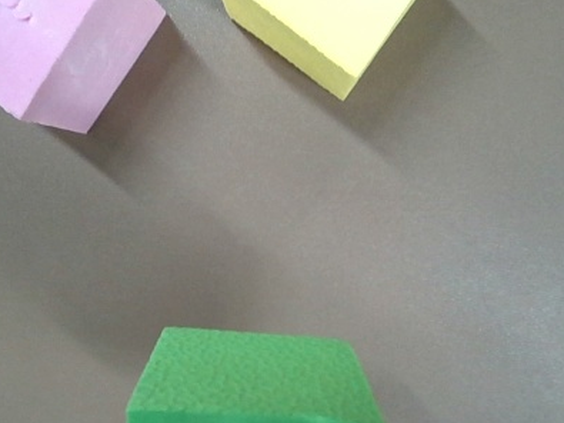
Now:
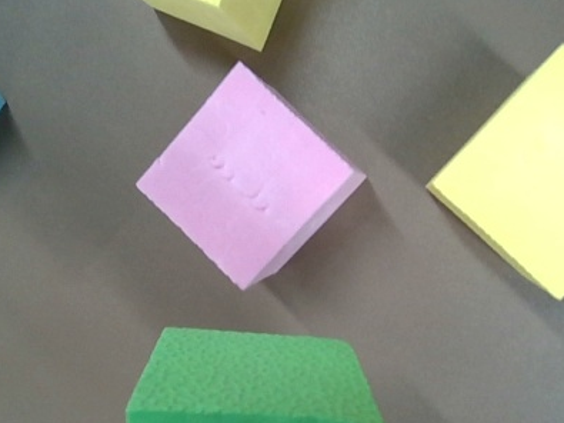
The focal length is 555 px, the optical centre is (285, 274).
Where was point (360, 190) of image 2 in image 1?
[162, 30]
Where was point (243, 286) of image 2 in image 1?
[19, 114]
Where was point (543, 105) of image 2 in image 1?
out of view
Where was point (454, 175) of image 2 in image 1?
out of view
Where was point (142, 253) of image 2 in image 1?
out of view
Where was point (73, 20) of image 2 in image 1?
out of view
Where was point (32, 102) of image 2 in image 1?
out of view
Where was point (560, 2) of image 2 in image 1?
out of view
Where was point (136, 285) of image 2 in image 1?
out of view
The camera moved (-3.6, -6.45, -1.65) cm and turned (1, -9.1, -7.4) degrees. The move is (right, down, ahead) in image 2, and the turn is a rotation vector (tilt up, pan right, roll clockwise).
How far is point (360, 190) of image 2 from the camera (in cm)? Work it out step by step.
Match in image 1: (162, 30)
Lens distortion: small
Corrected for the turn = (162, 30) rotated by (-1, 9.1, 7.4) degrees = (283, 38)
Parallax in y = 38 - 190 = -152 px
Pixels from centre = 38 - 274 = -236 px
Depth = (focal length * move down - pixels from centre * move ahead) / parallax = (555 * (-6.45) - (-236) * (-1.65)) / (-152) = (-3579.75 - 389.4) / (-152) = -3969.15 / (-152) = 26.1 cm
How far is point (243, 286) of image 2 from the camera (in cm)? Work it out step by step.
Match in image 1: (19, 114)
Lens distortion: small
Corrected for the turn = (19, 114) rotated by (-1, 9.1, 7.4) degrees = (142, 108)
Parallax in y = 108 - 286 = -178 px
Pixels from centre = 108 - 274 = -166 px
Depth = (focal length * move down - pixels from centre * move ahead) / parallax = (555 * (-6.45) - (-166) * (-1.65)) / (-178) = (-3579.75 - 273.9) / (-178) = -3853.65 / (-178) = 21.6 cm
